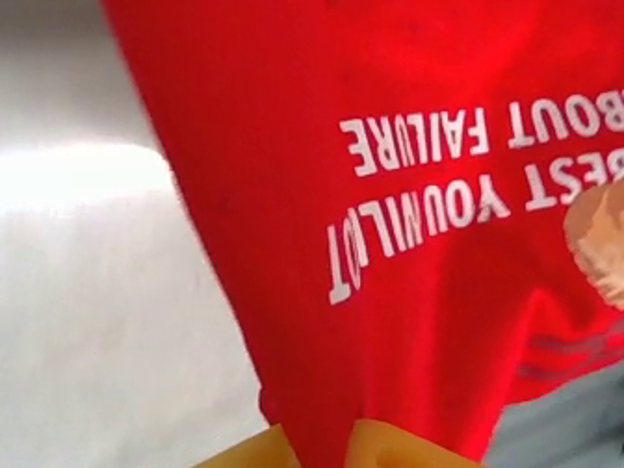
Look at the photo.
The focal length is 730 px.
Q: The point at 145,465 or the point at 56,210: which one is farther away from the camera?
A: point at 145,465
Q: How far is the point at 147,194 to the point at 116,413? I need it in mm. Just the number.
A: 61
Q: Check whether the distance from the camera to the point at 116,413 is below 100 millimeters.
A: no
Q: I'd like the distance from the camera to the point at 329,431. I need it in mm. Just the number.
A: 82
